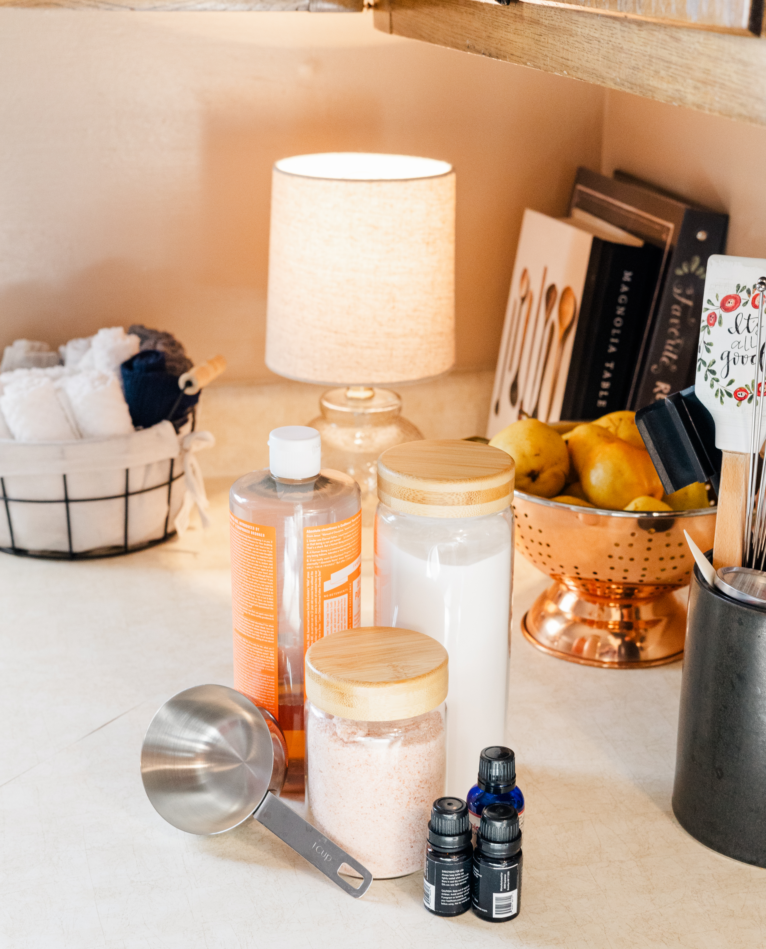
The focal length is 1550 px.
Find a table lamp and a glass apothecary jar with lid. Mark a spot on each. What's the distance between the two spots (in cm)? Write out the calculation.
Table lamp: at (360, 294), depth ≈ 121.0 cm
Glass apothecary jar with lid: at (452, 577), depth ≈ 86.3 cm
Gap across the image ≈ 20.5 cm
Depth gap = 121.0 - 86.3 = 34.7 cm
Straight-line distance = sqrt(gap across the image^2 + depth gap^2) = sqrt(20.5^2 + 34.7^2) = 40.3 cm
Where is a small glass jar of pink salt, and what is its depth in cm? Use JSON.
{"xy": [377, 742], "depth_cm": 80.5}
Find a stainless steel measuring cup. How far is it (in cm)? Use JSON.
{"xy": [229, 776], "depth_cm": 86.8}
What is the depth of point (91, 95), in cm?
128.9
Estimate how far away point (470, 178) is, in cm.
142.4
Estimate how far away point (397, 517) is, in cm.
87.4
